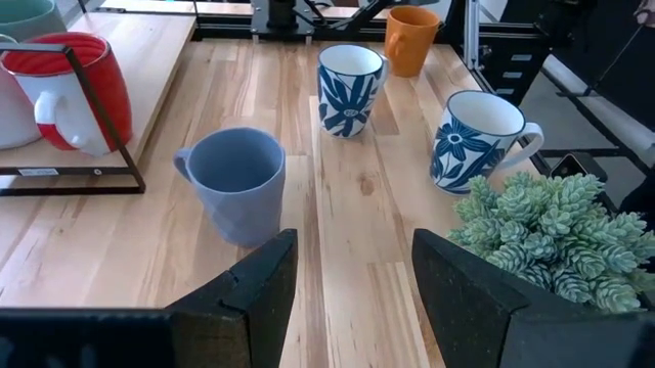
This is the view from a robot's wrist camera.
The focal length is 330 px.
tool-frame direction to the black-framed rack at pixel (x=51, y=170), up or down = Down.
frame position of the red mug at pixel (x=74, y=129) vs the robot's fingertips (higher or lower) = Higher.
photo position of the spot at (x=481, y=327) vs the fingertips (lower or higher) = Lower.
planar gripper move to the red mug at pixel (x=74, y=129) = 10 inches left / 0 inches up.
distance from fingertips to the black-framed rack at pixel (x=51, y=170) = 16 inches.
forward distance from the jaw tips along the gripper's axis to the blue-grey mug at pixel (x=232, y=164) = 10 inches.
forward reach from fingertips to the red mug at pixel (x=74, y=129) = 8 inches.
